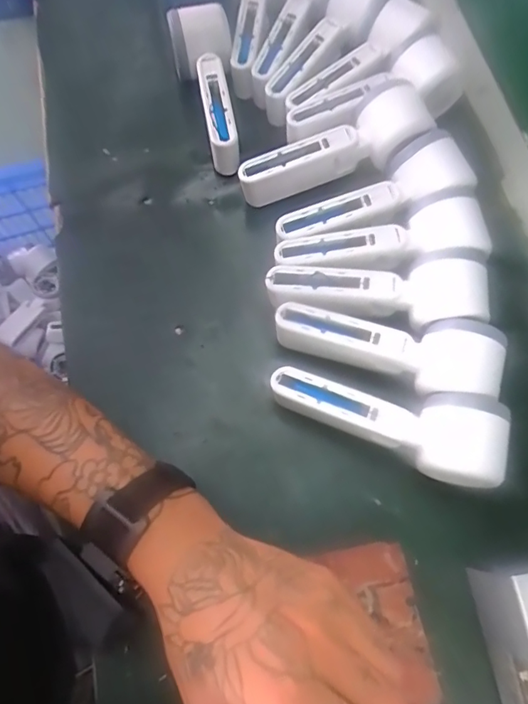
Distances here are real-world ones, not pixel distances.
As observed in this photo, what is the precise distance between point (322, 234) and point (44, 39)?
36.5cm

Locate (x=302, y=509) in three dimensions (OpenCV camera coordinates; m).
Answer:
(0.028, 0.115, 0.364)

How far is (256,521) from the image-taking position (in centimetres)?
36.3

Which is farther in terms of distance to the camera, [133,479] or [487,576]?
[487,576]

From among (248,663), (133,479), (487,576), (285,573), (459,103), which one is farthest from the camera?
(459,103)

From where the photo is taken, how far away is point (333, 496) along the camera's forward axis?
36.5 cm

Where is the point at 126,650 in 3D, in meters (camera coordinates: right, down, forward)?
(-0.091, 0.199, 0.331)

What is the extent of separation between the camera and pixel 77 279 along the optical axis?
0.421 metres

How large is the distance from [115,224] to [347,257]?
20.2 centimetres

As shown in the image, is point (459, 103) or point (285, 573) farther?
point (459, 103)

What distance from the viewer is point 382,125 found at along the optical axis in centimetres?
40.2

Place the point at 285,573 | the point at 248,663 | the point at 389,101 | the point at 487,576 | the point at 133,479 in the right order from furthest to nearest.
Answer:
the point at 389,101 → the point at 487,576 → the point at 133,479 → the point at 285,573 → the point at 248,663

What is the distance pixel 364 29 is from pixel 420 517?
429 millimetres

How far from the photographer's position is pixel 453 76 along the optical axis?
438mm

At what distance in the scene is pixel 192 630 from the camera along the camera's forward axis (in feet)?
0.818

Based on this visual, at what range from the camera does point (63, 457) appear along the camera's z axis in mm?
296

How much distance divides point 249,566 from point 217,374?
16.2 cm

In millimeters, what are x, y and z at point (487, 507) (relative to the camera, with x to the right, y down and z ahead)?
(159, 110, 351)

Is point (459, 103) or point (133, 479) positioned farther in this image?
point (459, 103)

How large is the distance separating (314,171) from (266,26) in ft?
0.480

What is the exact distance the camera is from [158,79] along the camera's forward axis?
1.545ft

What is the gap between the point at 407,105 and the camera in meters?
0.393

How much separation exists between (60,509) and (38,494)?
1.8 centimetres
